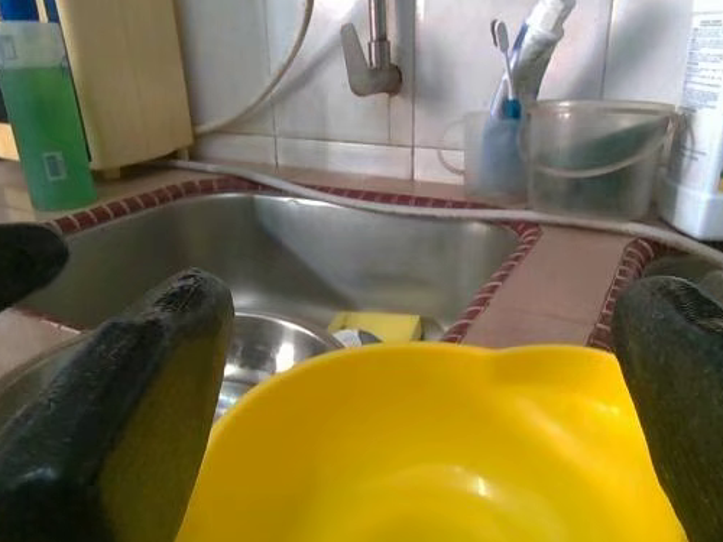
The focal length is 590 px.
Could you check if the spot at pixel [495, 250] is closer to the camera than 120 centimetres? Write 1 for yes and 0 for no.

1

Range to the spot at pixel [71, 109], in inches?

Approx. 22.4 inches

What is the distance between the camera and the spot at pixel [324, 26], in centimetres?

Approx. 65.2 centimetres

